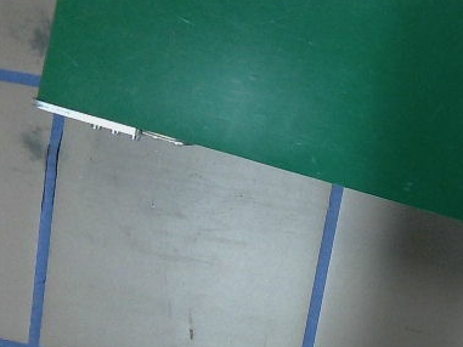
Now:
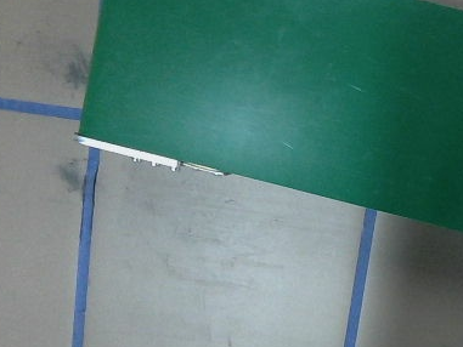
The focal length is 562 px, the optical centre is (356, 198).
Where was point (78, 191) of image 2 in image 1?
[41, 160]
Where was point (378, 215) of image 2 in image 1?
[346, 194]
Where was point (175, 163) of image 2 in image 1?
[134, 131]
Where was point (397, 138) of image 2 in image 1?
[361, 113]
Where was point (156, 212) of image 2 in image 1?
[119, 184]
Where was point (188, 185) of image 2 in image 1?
[153, 157]
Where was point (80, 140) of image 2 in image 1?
[39, 105]
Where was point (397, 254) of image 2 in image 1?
[363, 234]
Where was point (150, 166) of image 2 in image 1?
[111, 135]
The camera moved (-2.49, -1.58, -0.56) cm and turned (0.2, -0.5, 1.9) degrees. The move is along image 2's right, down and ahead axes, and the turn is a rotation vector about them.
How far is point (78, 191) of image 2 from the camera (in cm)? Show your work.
Same point in image 1: (41, 160)
Lens distortion: small
Without the rotation = (41, 160) rotated by (-0.2, 0.5, -1.9) degrees = (46, 172)
Parallax in x = 46 − 78 = -32 px
Pixels from centre = 46 − 356 = -310 px
Depth = (focal length × move right − pixels from centre × move ahead) / parallax = (562 × (-2.49) − (-310) × (-0.56)) / (-32) = (-1399.38 − 173.6) / (-32) = -1572.98 / (-32) = 49.2 cm
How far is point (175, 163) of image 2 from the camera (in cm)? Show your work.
Same point in image 1: (134, 131)
Lens distortion: small
Without the rotation = (134, 131) rotated by (-0.2, 0.5, -1.9) degrees = (138, 141)
Parallax in x = 138 − 175 = -37 px
Pixels from centre = 138 − 356 = -218 px
Depth = (focal length × move right − pixels from centre × move ahead) / parallax = (562 × (-2.49) − (-218) × (-0.56)) / (-37) = (-1399.38 − 122.08) / (-37) = -1521.46 / (-37) = 41.1 cm
